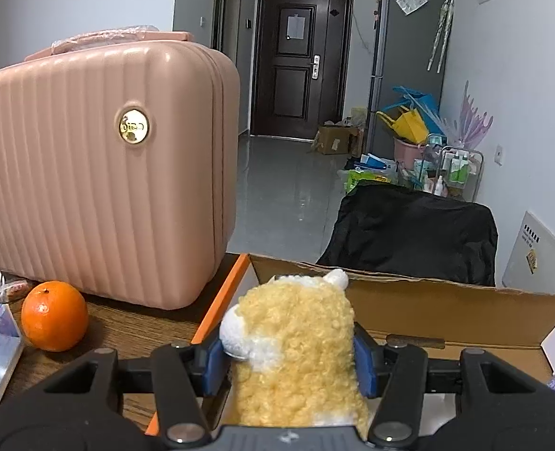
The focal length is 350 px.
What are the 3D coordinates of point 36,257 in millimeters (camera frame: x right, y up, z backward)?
(-248, -29, -301)

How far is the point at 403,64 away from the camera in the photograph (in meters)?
2.406

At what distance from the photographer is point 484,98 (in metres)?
1.628

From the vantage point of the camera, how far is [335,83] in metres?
4.179

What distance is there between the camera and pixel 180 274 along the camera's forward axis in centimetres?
28.3

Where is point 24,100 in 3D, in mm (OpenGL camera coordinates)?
(-215, 109, -231)

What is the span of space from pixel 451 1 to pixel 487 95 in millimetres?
1138

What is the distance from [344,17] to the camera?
149.48 inches

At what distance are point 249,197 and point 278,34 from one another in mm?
2534

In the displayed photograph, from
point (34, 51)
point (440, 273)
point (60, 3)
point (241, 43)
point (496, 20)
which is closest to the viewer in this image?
point (440, 273)

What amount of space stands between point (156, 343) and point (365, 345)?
0.226 m

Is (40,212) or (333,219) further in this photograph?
(333,219)

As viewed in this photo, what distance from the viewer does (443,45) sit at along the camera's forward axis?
2262 millimetres

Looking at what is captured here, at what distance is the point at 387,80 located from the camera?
97.84 inches

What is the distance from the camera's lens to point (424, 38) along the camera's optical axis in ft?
7.479

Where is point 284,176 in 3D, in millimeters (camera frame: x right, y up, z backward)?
(66, 451, -3245)

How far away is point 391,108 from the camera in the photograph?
7.792ft

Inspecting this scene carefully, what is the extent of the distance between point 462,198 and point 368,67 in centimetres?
295.8

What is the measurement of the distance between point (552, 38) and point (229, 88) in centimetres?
137.6

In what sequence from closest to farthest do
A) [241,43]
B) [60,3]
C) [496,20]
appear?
[496,20] → [60,3] → [241,43]

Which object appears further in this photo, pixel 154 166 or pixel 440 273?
pixel 440 273

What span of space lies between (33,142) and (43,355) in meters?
0.184

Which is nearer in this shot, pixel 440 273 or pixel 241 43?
pixel 440 273
